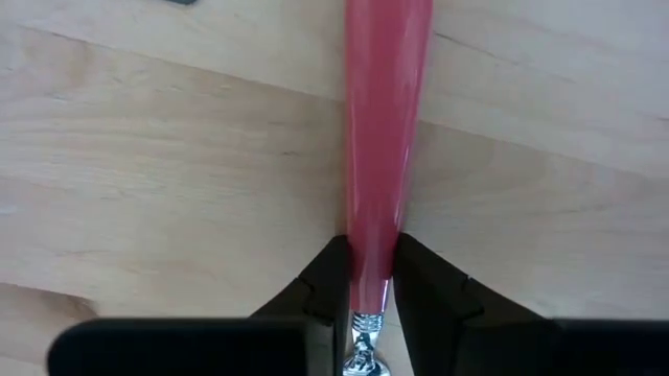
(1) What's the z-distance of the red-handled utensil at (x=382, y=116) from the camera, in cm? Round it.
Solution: 9 cm.
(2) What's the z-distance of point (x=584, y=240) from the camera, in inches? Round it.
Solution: 5 in.
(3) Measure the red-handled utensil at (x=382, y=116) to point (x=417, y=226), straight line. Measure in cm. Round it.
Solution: 5 cm.
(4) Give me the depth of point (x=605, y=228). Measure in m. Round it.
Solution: 0.12 m.
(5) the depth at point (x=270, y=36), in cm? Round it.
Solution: 9 cm.
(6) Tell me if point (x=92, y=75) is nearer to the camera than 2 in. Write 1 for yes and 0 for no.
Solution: 0
